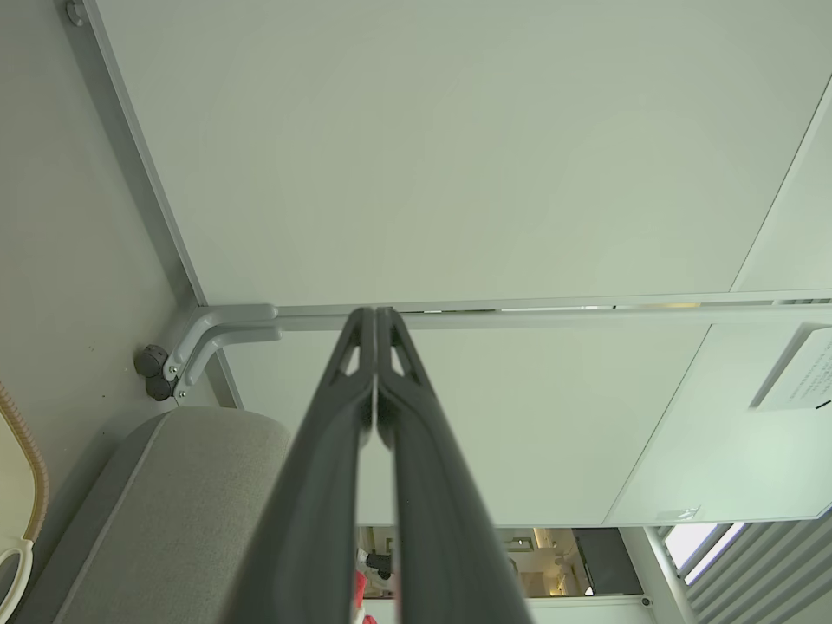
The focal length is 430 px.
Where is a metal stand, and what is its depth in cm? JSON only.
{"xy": [217, 330], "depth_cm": 98.3}
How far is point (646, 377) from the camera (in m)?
1.03
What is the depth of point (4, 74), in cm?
54.4
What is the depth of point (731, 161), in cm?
70.6
